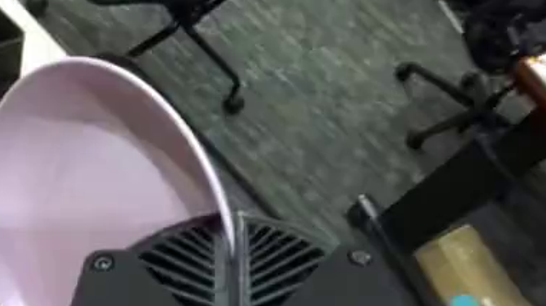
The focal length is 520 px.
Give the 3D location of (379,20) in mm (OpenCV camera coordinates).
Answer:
(481, -609, 2503)

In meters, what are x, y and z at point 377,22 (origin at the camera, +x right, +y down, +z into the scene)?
(0.472, -0.599, 2.487)

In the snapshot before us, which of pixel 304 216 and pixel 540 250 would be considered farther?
pixel 540 250

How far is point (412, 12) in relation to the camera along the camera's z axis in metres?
2.694

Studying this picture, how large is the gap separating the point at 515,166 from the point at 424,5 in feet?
5.524

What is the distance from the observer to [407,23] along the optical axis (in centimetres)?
260.3

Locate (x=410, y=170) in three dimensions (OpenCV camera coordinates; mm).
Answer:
(496, 67, 1960)

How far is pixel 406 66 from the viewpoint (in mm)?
2272

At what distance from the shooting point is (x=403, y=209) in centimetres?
155.1

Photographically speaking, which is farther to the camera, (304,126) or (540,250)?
(540,250)

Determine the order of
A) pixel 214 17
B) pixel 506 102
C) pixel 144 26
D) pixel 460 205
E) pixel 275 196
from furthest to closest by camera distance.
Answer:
pixel 506 102
pixel 214 17
pixel 144 26
pixel 275 196
pixel 460 205

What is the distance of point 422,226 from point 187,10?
934 mm

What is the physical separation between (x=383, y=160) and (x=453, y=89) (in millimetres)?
565

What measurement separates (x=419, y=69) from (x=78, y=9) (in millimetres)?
1372

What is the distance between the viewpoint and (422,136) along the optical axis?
202.9 centimetres

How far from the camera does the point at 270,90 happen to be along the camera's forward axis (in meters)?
1.876

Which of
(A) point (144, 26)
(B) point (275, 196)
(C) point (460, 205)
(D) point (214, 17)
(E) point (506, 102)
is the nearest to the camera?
(C) point (460, 205)

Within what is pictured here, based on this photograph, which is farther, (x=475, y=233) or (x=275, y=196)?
(x=475, y=233)

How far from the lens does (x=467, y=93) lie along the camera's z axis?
2.418 metres

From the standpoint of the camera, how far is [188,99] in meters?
1.679

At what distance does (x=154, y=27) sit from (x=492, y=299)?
1.437m

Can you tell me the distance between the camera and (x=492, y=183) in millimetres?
1353

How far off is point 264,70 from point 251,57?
0.222 ft
